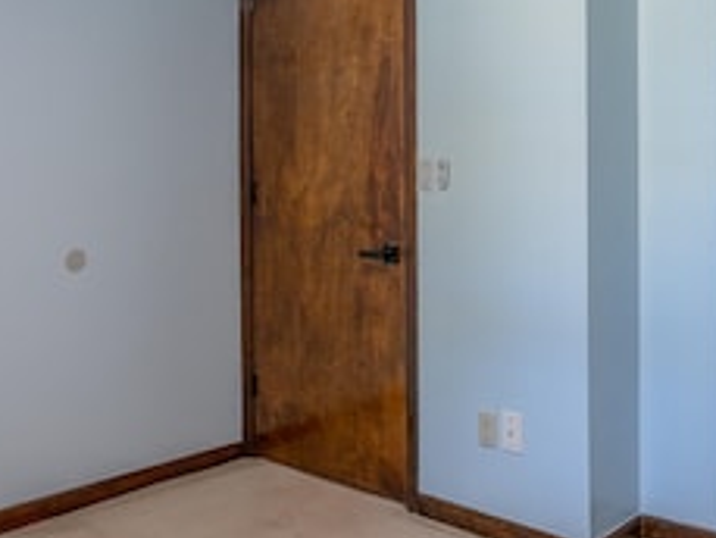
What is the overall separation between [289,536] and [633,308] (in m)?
1.33

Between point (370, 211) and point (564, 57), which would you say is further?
point (370, 211)

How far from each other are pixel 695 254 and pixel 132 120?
6.71 feet

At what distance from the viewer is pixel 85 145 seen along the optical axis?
3498mm

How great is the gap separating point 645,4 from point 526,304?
1.03 meters

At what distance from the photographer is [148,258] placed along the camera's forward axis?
12.3ft

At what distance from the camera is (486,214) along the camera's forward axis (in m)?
3.17

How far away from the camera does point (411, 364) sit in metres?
3.47

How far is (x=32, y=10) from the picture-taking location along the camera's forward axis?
329 cm

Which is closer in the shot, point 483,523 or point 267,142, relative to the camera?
point 483,523

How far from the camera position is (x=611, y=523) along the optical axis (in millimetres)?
3107

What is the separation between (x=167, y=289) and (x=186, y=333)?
199mm

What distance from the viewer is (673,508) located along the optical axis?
319cm

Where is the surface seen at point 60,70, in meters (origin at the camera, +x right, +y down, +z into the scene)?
(-1.04, -0.71, 3.39)

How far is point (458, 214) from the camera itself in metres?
3.26

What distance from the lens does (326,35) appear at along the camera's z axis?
360 cm

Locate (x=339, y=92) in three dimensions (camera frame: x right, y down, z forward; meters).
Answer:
(-0.07, -0.67, 3.59)

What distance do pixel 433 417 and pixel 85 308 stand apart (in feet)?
4.22

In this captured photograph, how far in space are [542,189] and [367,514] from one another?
1.30 m

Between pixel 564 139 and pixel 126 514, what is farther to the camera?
pixel 126 514

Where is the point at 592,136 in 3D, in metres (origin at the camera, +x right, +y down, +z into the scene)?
(0.70, -0.40, 2.88)
